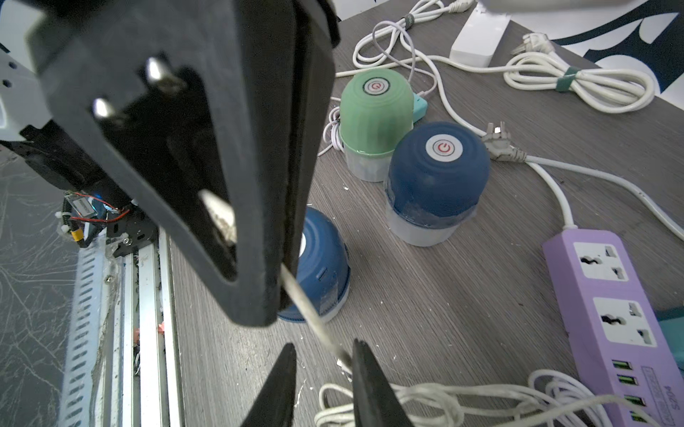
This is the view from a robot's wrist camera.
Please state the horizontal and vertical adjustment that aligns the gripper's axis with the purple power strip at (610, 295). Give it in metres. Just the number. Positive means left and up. (-0.24, -0.06)
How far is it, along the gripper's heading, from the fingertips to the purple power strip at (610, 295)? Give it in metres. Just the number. 0.09
